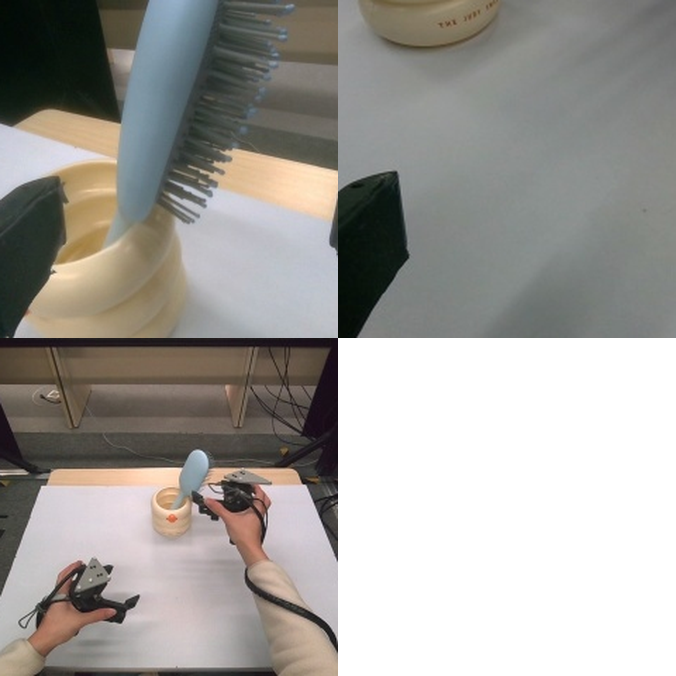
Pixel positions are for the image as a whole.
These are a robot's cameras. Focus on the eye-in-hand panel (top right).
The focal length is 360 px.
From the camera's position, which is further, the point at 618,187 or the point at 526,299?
the point at 618,187

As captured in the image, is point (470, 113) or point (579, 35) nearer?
point (470, 113)

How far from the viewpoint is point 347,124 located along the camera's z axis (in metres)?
0.222

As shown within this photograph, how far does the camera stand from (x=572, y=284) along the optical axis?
15.5cm

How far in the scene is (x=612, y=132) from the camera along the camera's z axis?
8.05 inches

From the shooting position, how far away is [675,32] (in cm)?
26.1

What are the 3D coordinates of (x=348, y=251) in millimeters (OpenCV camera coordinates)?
(-31, 16, 73)

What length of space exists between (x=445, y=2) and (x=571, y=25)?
9.7 centimetres

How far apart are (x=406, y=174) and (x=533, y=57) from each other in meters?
0.122

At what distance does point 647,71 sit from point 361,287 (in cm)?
22.1

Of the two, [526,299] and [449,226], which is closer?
[526,299]

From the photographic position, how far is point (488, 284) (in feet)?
0.519

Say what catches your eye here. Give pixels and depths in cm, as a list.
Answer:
- cup [429,3]: 23.4 cm

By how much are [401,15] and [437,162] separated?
0.109 metres

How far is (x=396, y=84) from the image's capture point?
0.242 m

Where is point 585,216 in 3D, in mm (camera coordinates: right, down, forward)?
(39, 23, 174)

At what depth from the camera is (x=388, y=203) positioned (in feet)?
0.287

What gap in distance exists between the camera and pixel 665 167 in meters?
0.188
